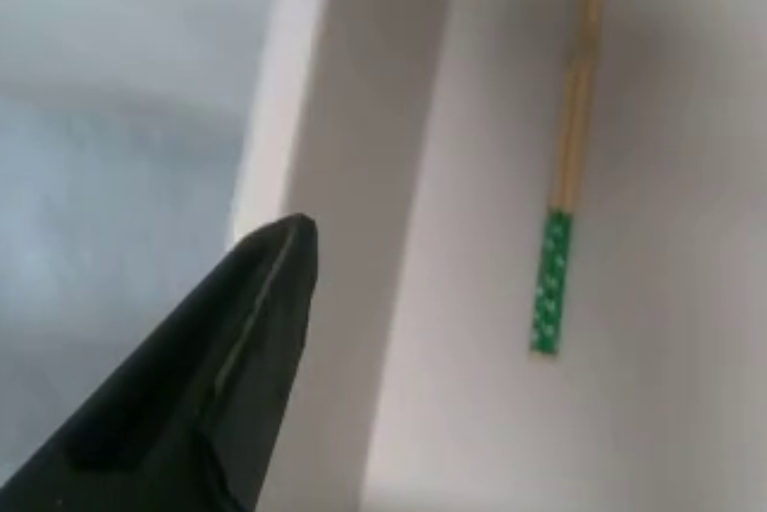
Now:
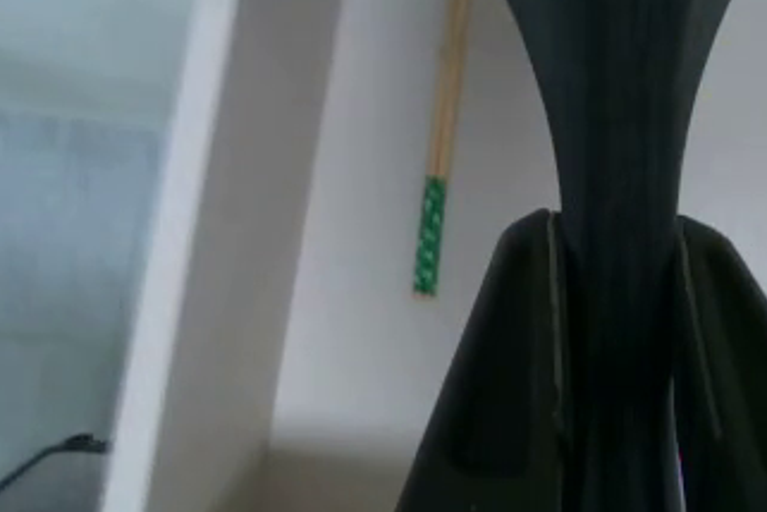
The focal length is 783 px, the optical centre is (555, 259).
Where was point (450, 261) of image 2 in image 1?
[572, 314]
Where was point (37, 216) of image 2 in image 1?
[130, 245]
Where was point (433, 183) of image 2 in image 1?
[557, 218]
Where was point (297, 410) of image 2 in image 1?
[393, 488]
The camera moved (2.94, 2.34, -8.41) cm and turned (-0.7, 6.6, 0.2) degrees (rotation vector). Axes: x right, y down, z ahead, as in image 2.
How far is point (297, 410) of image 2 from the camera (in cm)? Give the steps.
In image 1: (393, 488)
Lens distortion: small
Without the rotation = (393, 488) rotated by (0.7, -6.6, -0.2) degrees = (298, 485)
Shift in y = 485 - 410 = 75 px
Pixels from centre = 485 - 259 = 226 px
Depth = (focal length × move down - pixels from centre × move ahead) / shift = (783 × 2.34 - 226 × (-8.41)) / 75 = (1832.22 - (-1900.66)) / 75 = 3732.88 / 75 = 49.8 cm
